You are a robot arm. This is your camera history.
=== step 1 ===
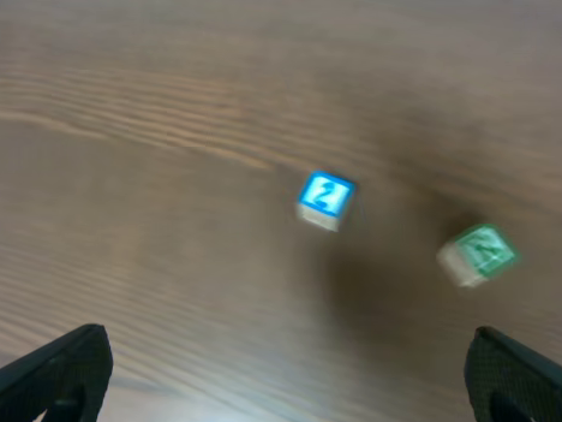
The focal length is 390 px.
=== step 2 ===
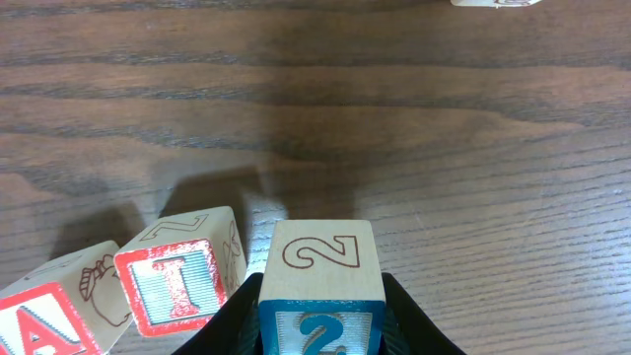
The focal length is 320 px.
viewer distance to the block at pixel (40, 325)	9.7 cm.
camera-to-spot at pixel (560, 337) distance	14.4 cm.
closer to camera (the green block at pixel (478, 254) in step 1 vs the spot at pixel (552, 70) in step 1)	The green block at pixel (478, 254) in step 1.
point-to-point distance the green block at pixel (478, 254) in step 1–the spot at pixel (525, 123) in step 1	14.1 cm.
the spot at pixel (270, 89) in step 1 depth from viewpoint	35.6 cm.
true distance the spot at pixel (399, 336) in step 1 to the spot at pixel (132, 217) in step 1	22.5 cm.
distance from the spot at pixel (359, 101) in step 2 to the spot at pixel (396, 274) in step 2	7.2 cm.
